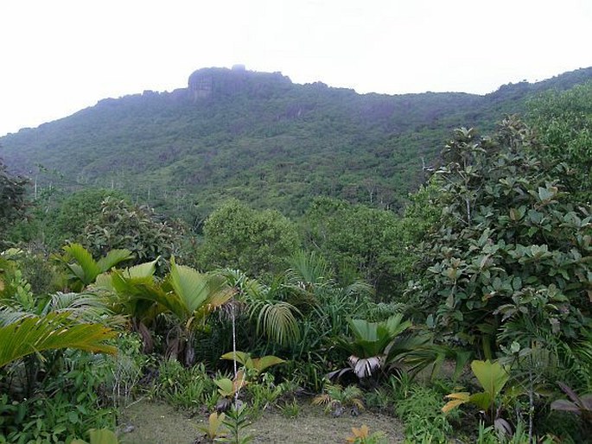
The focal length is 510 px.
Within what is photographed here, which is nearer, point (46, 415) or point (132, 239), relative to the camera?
point (46, 415)

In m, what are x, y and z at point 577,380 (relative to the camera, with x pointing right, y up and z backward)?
(2.23, -1.26, -4.02)

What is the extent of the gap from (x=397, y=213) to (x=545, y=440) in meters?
25.7

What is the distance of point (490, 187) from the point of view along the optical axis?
16.7 feet

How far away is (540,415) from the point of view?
4121 mm

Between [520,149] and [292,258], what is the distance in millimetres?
2859

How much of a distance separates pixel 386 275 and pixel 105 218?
11.0m

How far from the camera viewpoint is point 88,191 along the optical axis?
2245 centimetres

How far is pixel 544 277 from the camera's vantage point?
14.9ft

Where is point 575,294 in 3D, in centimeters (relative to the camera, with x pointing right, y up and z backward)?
(243, -64, -442)

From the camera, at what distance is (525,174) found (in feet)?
16.9

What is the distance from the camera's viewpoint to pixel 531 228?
4.61m

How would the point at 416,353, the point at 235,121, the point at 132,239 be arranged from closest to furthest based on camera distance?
1. the point at 416,353
2. the point at 132,239
3. the point at 235,121

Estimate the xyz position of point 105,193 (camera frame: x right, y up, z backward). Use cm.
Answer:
(-806, 119, -2148)

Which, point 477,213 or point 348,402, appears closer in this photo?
point 348,402

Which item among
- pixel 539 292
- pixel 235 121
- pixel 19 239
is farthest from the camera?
pixel 235 121

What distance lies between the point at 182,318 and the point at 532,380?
125 inches

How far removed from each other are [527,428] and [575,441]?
34 cm

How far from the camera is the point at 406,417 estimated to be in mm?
4113

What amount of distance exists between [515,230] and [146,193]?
1768 inches

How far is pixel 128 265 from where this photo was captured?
8305 mm

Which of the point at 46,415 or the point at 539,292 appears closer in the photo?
the point at 46,415

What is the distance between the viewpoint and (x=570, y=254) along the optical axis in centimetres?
438
